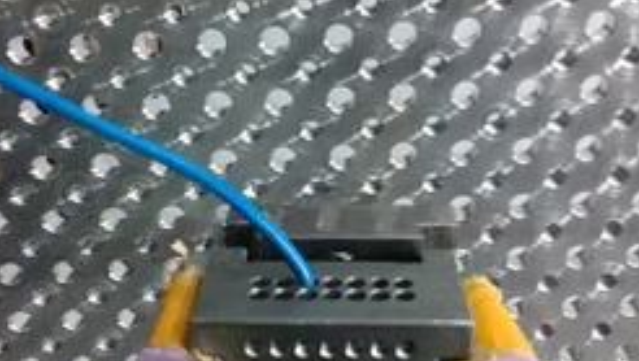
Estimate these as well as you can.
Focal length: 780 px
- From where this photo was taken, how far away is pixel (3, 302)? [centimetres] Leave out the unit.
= 28.4
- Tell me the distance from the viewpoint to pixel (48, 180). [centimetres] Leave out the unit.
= 26.5
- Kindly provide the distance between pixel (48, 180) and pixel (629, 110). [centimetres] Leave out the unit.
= 19.2
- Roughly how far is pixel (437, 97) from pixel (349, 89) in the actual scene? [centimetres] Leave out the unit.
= 2.8
